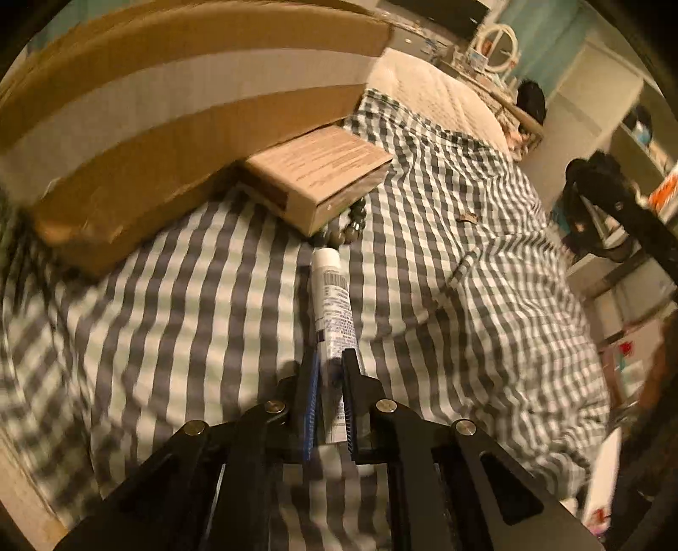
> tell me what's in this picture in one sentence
a gripper is reaching for a white tube on a black and white checked cloth, with cardboard boxes and a beaded bracelet nearby and a cluttered room behind.
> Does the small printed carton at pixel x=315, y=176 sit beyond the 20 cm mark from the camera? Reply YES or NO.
NO
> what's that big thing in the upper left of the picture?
it's a brown cardboard box with a strip of tape along it.
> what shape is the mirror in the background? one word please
oval
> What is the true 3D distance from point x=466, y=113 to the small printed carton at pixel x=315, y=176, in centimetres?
39.3
